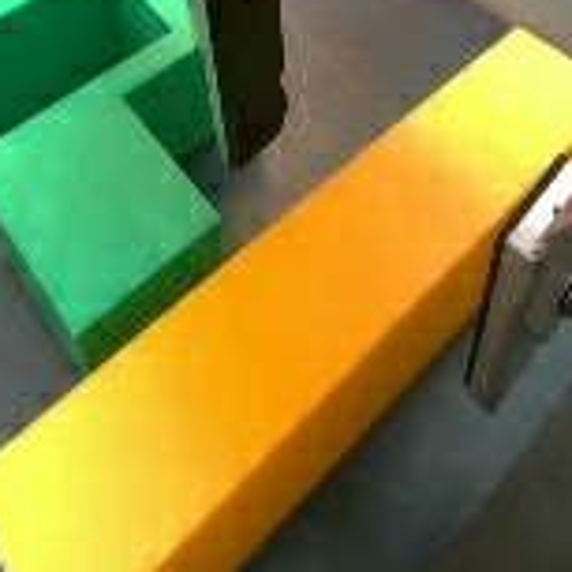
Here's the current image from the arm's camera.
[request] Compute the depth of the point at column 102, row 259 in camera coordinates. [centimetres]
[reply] Approx. 15.6 centimetres
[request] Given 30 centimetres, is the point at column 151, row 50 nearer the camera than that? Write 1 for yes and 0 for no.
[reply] 1
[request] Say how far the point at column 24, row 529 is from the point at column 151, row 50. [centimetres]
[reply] Approx. 12.3 centimetres
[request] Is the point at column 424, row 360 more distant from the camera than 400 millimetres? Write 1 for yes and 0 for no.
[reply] 0
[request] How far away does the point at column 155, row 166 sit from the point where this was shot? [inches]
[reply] Approx. 6.8 inches
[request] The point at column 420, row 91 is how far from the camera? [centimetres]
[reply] Approx. 23.6 centimetres
